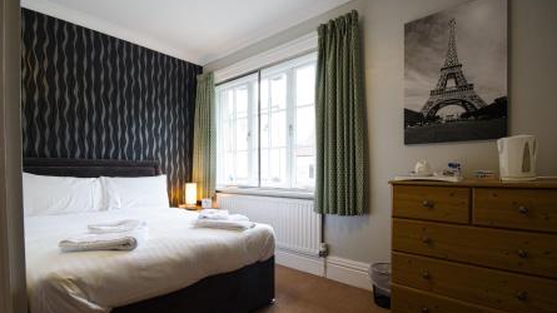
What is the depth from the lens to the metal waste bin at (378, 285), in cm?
211.9
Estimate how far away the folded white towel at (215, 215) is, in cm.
216.9
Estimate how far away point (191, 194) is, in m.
3.748
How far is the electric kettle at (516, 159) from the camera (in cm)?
146.7
